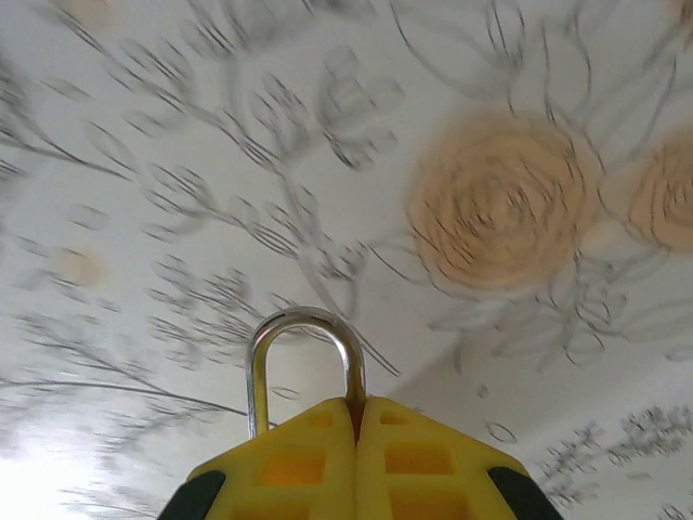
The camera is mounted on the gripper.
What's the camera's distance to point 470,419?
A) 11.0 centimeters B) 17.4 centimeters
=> A
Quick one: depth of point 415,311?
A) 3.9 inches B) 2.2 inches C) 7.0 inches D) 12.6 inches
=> A
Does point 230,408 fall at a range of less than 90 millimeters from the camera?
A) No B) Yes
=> A
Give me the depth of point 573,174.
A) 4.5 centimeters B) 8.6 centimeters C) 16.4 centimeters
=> B
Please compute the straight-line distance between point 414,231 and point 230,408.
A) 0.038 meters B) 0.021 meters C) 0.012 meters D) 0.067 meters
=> D
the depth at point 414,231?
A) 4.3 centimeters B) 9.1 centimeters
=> B
